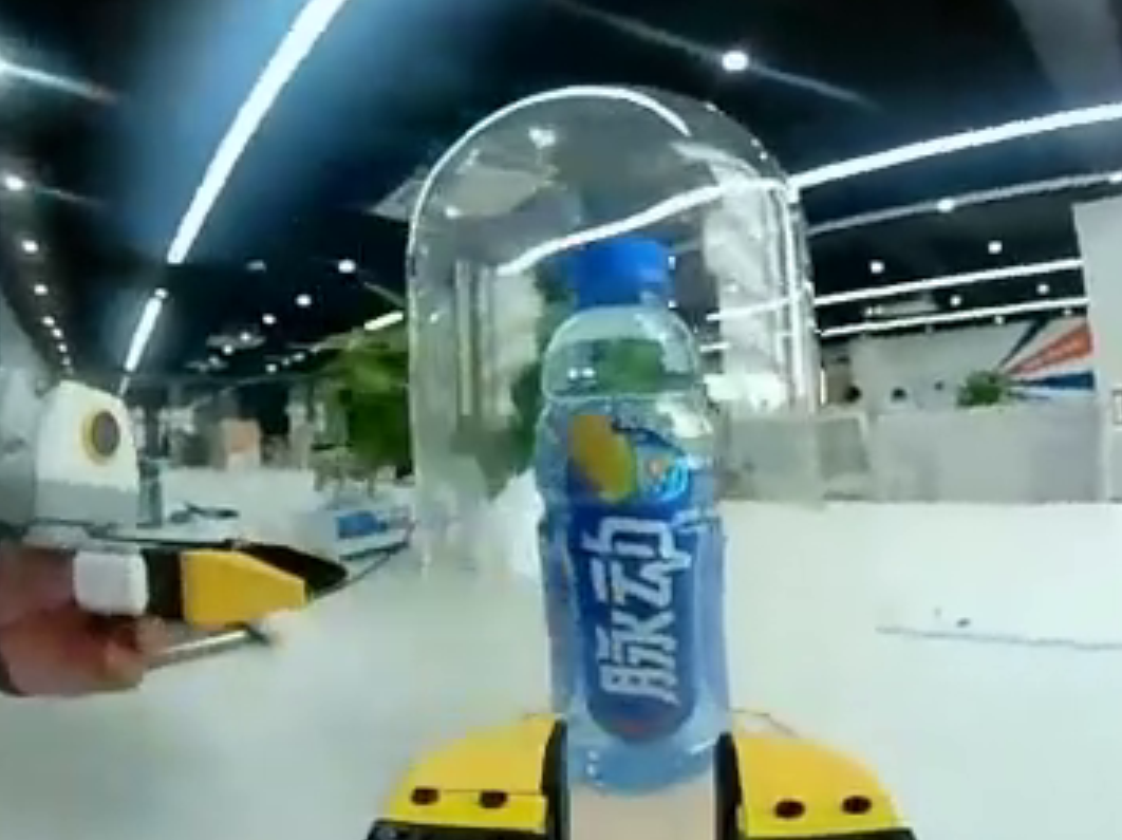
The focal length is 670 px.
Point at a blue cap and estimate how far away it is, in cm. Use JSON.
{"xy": [622, 271], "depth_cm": 23.9}
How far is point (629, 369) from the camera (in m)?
0.23
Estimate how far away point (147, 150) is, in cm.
297.9
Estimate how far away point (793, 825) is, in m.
0.07
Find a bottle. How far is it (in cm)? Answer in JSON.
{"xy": [629, 432], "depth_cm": 22.3}
